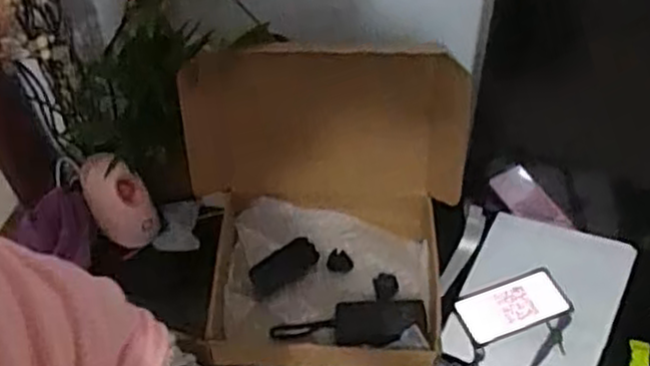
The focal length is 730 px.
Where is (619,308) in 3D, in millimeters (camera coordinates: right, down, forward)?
(429, 182, 1090)

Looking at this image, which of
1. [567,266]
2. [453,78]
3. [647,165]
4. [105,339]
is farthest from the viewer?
[647,165]

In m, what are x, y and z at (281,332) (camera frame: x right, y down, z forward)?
(-0.064, 0.220, 1.083)

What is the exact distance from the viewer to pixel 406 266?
3.807 ft

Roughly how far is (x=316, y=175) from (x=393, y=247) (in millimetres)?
166

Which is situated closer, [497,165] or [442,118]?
[442,118]

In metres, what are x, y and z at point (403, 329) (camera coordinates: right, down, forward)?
(0.109, 0.204, 1.034)

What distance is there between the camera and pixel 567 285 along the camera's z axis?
1105mm

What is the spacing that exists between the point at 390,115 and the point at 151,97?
0.349 m

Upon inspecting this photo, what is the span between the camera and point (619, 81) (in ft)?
3.911

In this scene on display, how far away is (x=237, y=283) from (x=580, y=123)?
62.5 centimetres

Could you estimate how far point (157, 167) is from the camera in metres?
1.162

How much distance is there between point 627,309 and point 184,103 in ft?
2.343

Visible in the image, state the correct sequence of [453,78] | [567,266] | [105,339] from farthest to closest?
[567,266], [453,78], [105,339]

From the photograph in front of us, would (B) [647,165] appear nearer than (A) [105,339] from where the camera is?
No

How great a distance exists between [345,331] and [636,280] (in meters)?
0.450

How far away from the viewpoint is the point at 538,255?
111.9 cm

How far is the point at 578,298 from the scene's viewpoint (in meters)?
1.094

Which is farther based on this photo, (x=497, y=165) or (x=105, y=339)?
(x=497, y=165)

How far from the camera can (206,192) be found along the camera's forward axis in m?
1.194

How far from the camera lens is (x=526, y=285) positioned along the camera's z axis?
3.639 ft

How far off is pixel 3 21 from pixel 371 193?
0.585m

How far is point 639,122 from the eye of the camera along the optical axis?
1212mm
